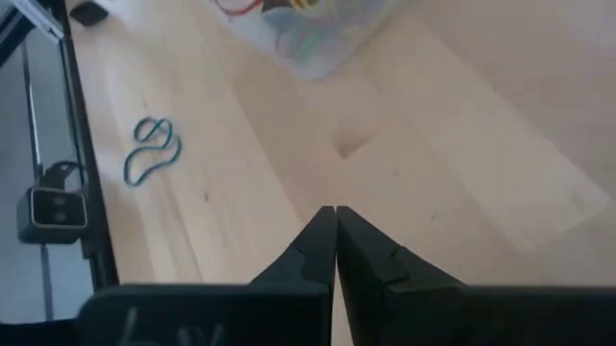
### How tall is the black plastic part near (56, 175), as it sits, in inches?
1.7

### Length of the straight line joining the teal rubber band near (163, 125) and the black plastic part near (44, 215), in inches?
5.1

